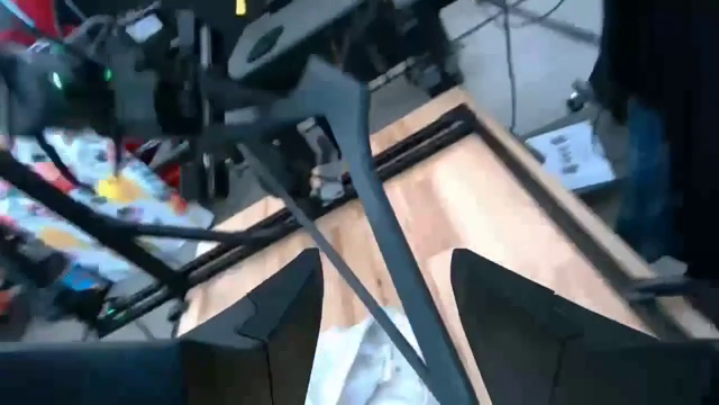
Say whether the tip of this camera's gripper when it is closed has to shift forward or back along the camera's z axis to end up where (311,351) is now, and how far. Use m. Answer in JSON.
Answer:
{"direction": "back", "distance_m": 0.023}

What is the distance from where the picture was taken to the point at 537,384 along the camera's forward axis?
0.07m

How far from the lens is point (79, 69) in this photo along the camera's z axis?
316 mm

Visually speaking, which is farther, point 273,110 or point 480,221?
point 480,221

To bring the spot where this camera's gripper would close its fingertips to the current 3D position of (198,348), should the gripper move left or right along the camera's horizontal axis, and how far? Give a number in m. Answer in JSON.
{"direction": "left", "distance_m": 0.026}

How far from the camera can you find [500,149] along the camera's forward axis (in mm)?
621

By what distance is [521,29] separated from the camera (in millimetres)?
2252

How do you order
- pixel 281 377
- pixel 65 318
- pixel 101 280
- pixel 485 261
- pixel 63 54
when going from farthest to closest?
pixel 101 280, pixel 65 318, pixel 63 54, pixel 485 261, pixel 281 377

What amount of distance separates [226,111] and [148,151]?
86.44 inches

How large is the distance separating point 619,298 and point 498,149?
310mm

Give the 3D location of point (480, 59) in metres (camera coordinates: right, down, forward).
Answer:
(0.784, -0.899, 2.272)

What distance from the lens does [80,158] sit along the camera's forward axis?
80.07 inches

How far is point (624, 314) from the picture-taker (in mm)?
378

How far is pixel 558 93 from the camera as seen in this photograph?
1.72m

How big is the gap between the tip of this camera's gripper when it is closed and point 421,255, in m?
0.47

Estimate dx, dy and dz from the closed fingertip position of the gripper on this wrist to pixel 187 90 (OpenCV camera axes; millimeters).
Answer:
(-176, -127, 244)

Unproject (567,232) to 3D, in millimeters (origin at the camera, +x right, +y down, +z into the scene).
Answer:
(274, 39, 465)

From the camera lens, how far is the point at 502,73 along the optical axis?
2.04 metres

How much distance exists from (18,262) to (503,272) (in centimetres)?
103.3

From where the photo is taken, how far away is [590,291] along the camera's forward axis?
1.341 feet

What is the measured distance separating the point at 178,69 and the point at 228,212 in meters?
2.28

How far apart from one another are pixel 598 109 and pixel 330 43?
1119 millimetres

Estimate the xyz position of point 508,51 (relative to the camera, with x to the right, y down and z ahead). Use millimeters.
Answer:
(918, -906, 2166)

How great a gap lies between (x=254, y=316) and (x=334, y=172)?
734mm

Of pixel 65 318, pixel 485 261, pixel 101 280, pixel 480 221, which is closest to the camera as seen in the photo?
pixel 485 261

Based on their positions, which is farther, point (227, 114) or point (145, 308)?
point (145, 308)

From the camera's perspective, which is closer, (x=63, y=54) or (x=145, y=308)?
(x=63, y=54)
